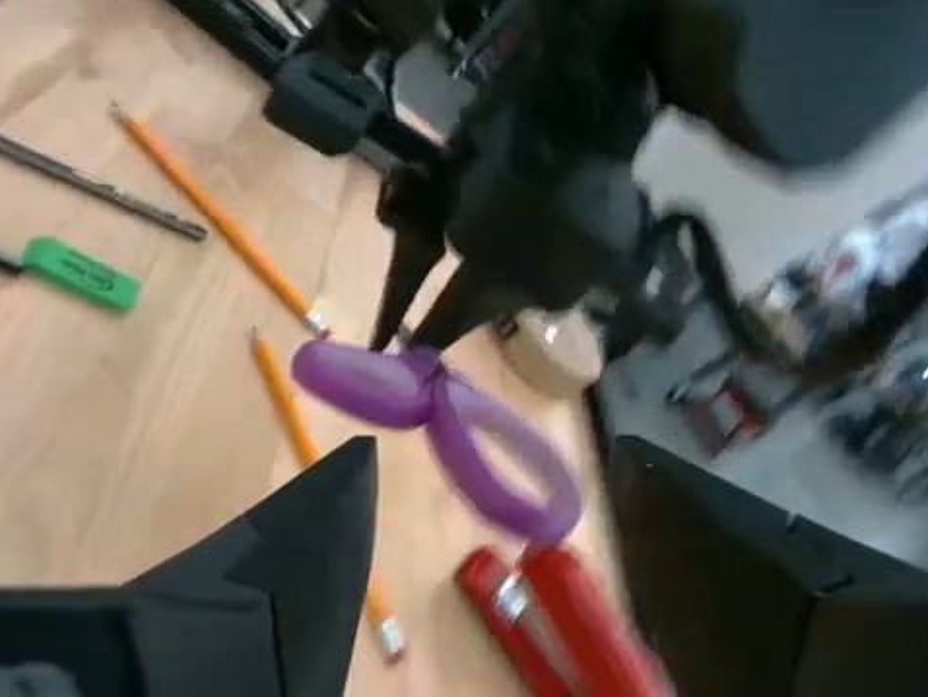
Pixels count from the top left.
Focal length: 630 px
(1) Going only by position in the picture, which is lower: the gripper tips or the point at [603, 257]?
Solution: The gripper tips
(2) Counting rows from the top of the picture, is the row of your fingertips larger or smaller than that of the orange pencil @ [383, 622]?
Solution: Smaller
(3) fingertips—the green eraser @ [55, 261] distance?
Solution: 26.2 centimeters
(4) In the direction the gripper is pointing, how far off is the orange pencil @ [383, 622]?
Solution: 14.4 centimeters
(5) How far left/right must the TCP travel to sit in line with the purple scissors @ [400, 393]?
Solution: 1.9 centimeters to the left
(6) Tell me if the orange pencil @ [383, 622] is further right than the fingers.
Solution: No
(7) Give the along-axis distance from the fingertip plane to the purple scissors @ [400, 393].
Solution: 5.2 centimeters
